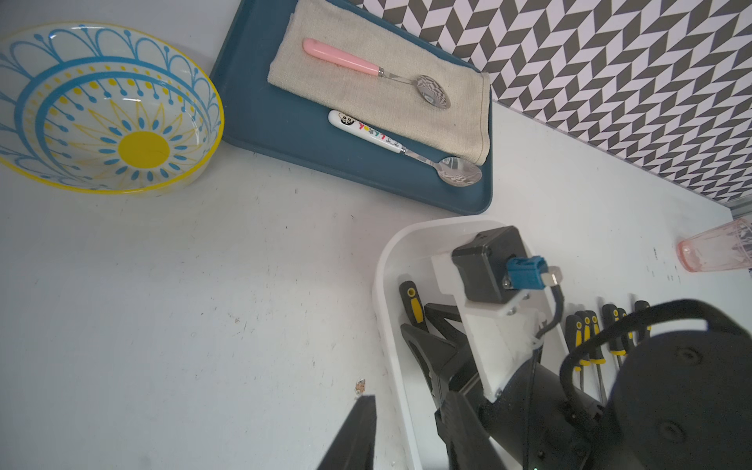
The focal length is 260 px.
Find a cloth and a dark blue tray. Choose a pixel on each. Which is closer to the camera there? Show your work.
Cloth: pixel (387, 103), depth ≈ 32.5 cm
Dark blue tray: pixel (264, 110), depth ≈ 28.2 cm
Comparison: 28.2 < 32.5
Closer: dark blue tray
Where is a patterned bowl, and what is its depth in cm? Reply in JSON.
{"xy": [113, 113], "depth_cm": 22.5}
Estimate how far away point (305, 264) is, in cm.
25.7
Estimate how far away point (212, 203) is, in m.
0.243
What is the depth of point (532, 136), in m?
0.450
